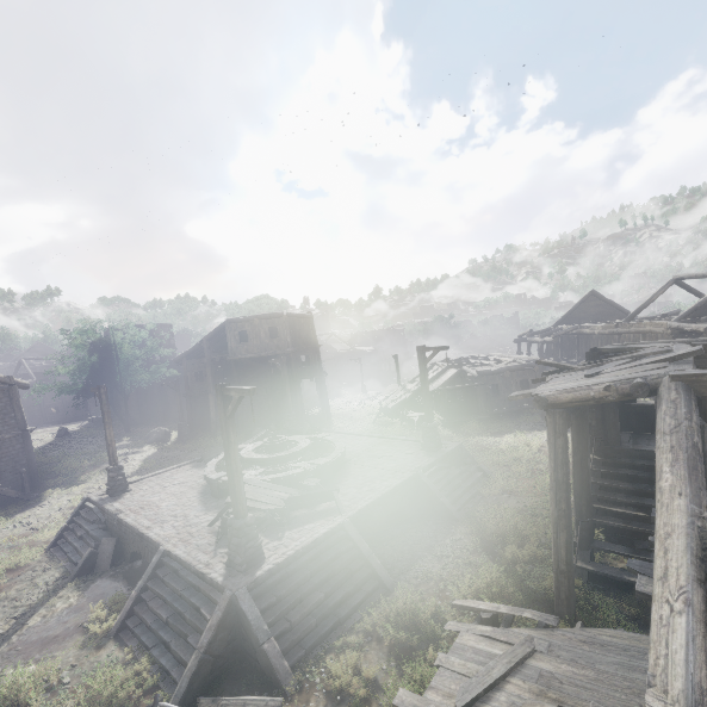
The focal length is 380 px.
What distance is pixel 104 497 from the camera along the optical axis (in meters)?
16.3

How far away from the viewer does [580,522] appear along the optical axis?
10.4 metres

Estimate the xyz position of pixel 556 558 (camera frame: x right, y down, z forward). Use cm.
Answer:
(465, 474, 880)

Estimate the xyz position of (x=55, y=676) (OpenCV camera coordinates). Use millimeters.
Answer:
(-6903, 7504, 8667)

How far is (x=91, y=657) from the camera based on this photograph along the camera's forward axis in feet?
30.7

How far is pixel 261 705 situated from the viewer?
21.0ft

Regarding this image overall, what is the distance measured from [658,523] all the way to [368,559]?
7.66 m

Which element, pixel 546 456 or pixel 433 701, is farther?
pixel 546 456

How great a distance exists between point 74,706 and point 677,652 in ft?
36.6

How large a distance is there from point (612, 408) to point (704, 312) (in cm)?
2105

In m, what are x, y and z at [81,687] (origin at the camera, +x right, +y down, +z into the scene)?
(-6.15, 7.57, 8.47)

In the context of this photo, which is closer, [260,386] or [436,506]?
[436,506]

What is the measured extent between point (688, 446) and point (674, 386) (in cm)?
143

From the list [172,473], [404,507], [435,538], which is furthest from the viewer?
[172,473]

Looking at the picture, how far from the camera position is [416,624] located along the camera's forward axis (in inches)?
366

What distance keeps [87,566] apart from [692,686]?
16364 millimetres

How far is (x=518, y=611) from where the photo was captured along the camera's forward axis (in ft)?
24.1

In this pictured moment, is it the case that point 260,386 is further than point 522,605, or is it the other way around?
point 260,386

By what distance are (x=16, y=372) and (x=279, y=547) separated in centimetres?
6007

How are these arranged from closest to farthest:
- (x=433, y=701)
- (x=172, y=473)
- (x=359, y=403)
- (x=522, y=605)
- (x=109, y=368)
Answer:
1. (x=433, y=701)
2. (x=522, y=605)
3. (x=172, y=473)
4. (x=109, y=368)
5. (x=359, y=403)

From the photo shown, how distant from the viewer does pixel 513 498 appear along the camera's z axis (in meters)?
15.1

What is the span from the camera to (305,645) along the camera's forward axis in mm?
8689

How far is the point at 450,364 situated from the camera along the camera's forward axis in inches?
1304
